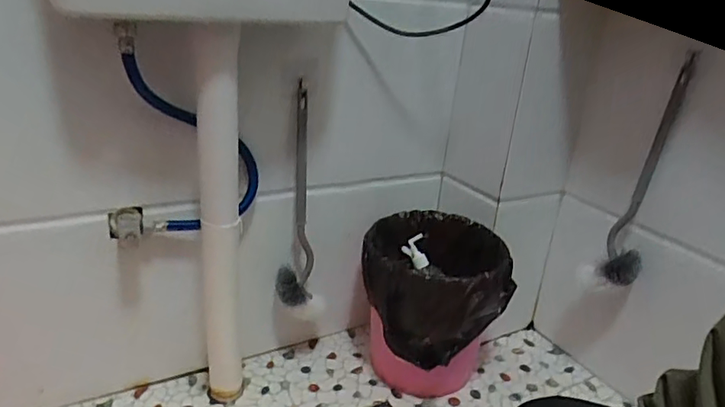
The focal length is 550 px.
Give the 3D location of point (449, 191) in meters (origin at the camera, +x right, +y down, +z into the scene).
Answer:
(0.164, -0.022, 1.048)

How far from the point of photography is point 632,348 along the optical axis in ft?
3.000

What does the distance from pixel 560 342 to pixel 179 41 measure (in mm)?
843

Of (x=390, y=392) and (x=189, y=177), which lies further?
(x=390, y=392)

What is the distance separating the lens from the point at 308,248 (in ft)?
3.053

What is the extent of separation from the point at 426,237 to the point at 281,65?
1.403ft

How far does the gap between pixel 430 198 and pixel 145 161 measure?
0.522 m

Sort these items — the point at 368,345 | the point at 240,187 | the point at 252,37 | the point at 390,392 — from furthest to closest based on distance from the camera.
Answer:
the point at 368,345 → the point at 390,392 → the point at 240,187 → the point at 252,37

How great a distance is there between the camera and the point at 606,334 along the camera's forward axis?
3.034 ft

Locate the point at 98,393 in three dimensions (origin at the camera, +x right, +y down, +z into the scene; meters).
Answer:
(-0.396, 0.286, 0.831)

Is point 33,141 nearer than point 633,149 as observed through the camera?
Yes

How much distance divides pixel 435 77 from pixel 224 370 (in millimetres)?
641

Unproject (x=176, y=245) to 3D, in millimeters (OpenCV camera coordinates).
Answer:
(-267, 61, 794)

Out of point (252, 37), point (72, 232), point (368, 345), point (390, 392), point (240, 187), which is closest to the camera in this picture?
point (252, 37)

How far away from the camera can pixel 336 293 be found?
0.967 meters

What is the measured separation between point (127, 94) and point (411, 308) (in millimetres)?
499

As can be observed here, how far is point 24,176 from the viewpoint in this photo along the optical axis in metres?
0.687

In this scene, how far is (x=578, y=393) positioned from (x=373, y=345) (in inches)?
14.23

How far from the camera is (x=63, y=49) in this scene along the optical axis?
60.6 cm

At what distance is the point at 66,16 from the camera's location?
0.578 m

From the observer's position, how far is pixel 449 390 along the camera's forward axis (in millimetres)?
955

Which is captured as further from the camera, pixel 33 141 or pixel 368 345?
pixel 368 345

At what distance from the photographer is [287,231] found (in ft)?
2.954
